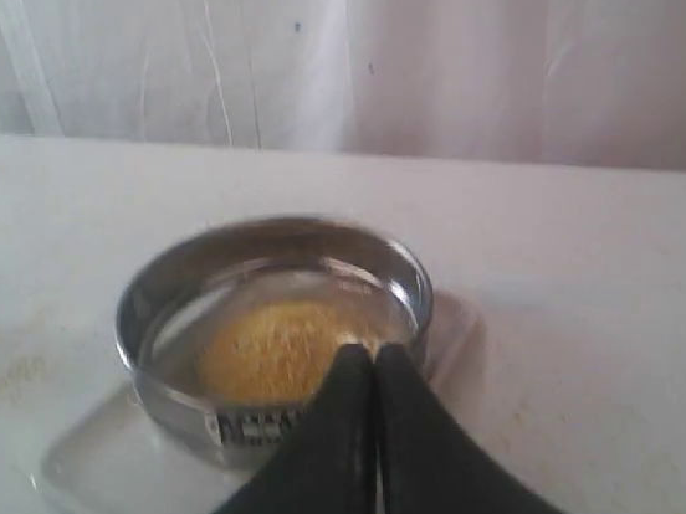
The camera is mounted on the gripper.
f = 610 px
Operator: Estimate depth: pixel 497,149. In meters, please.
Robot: Estimated at 0.777 meters.
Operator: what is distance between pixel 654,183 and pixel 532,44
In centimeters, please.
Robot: Close to 21.4 centimeters.
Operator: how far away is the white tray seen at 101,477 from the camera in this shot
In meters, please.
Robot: Approximately 0.363 meters.
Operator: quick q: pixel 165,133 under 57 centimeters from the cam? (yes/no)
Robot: no
